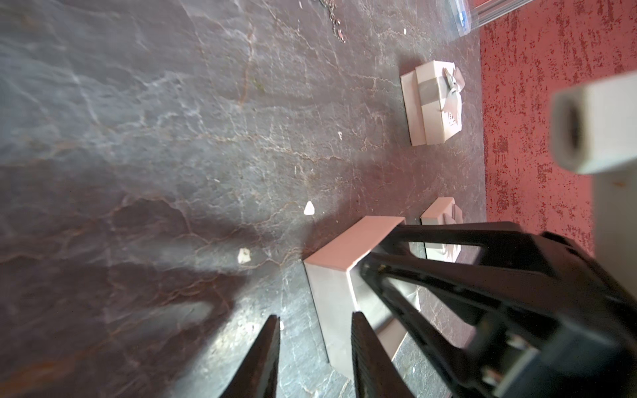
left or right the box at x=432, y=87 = right
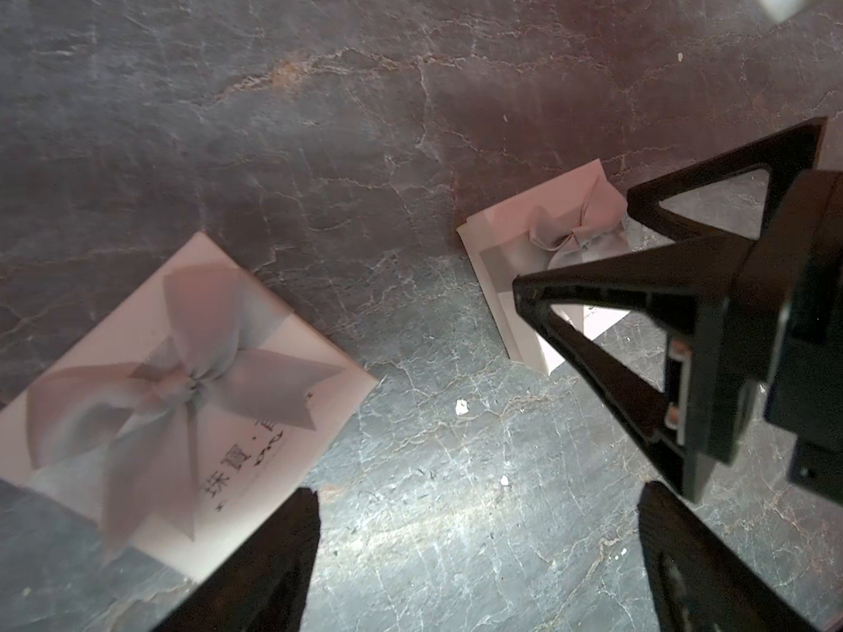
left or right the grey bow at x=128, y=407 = left
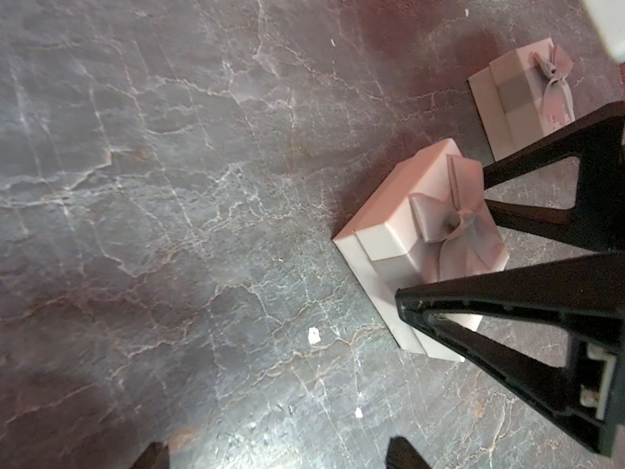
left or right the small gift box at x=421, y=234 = right
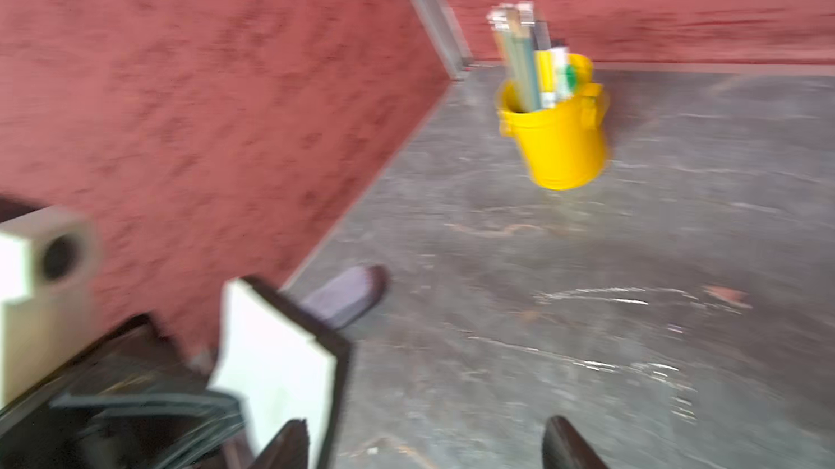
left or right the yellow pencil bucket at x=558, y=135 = right
